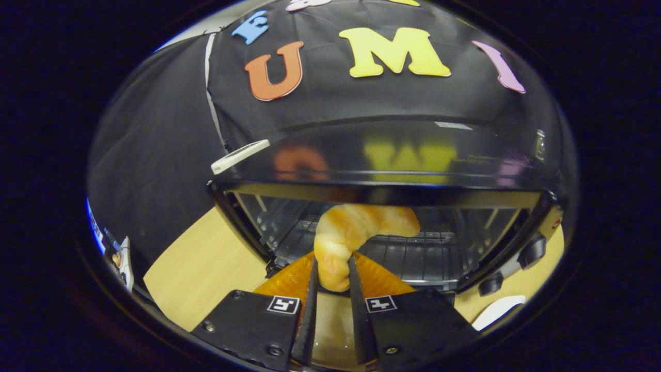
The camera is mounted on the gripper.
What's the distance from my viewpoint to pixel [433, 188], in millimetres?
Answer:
75 millimetres
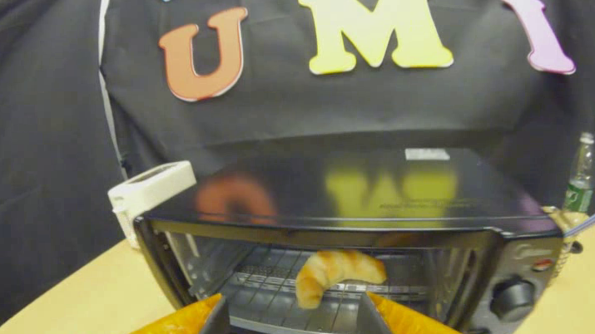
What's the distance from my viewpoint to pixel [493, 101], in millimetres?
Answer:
500 millimetres
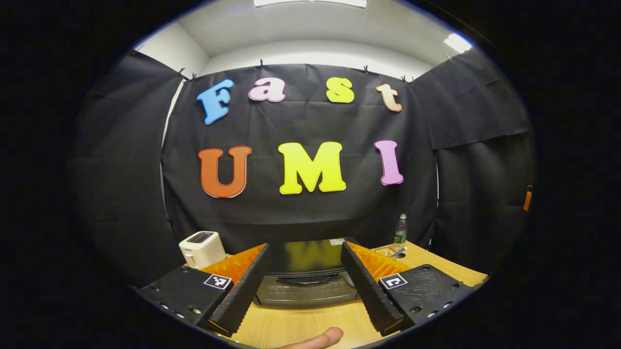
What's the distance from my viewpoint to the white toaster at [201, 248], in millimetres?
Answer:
388 millimetres
